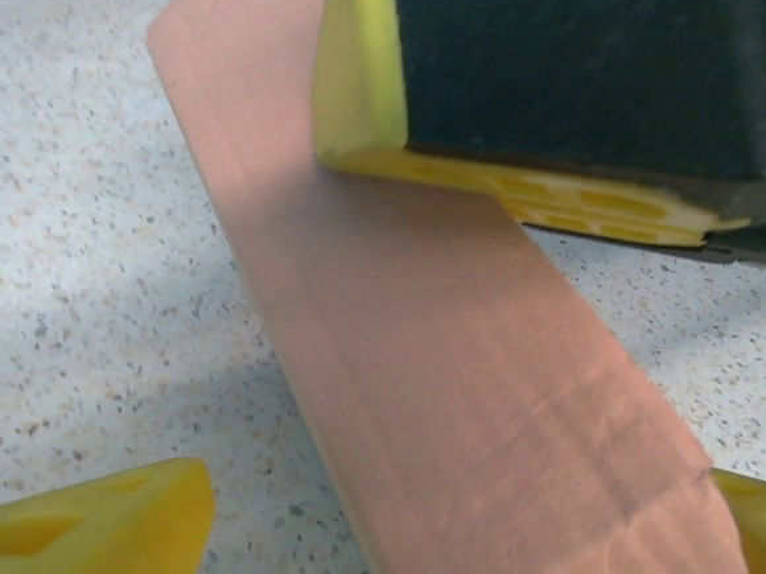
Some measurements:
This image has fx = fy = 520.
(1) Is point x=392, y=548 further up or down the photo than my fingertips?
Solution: down
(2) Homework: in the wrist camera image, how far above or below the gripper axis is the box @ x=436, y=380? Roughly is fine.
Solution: 3 cm up
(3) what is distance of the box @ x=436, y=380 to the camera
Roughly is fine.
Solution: 7 cm
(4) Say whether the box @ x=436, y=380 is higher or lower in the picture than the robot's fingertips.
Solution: higher
